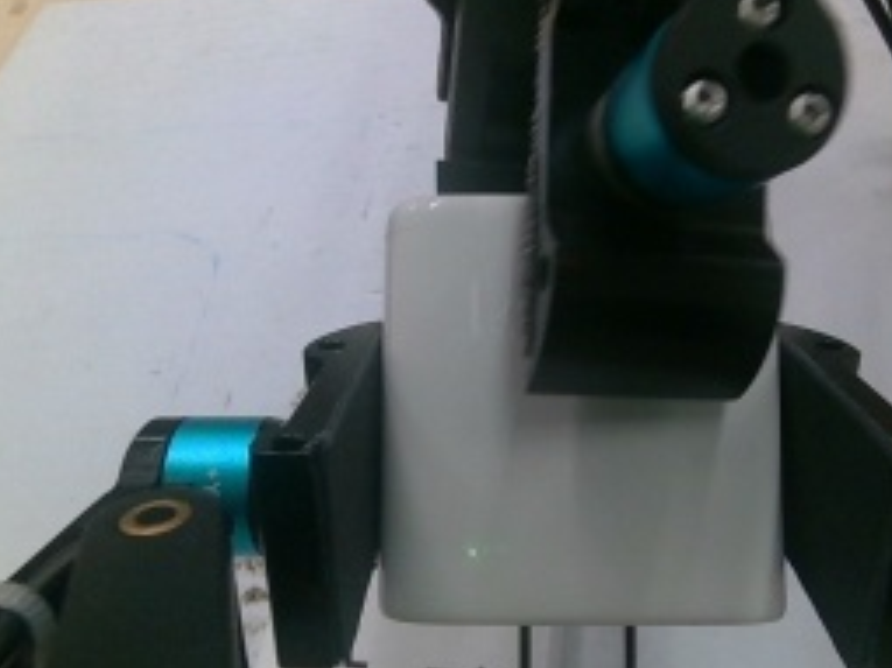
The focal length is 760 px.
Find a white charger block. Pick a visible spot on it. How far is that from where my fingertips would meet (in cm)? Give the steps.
Where the fingertips would meet: pixel (568, 424), depth: about 11.4 cm
White charger block: pixel (582, 508), depth: about 9.1 cm
Ahead = object depth - fingertip depth = 9.1 - 11.4 = -2.3 cm
Right of the fingertips: about 0.0 cm
Down from the fingertips: about 0.9 cm
Straight-line distance = sqrt(ahead^2 + right^2 + down^2) = sqrt((-2.3)^2 + 0.0^2 + 0.9^2) = 2.5 cm
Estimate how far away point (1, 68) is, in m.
0.46
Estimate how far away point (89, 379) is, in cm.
32.3
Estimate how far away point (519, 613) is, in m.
0.09
